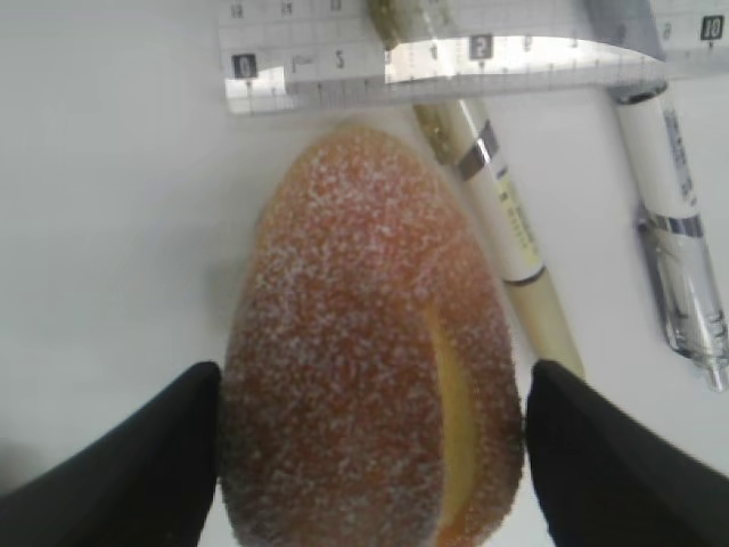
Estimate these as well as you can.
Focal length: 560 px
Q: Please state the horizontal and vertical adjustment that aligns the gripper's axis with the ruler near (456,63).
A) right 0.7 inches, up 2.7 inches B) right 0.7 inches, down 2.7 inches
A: A
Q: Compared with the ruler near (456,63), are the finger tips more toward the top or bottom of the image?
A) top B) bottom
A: B
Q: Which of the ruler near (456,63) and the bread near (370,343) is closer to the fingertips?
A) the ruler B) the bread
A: B
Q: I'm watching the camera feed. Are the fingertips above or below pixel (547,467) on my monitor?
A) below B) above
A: B
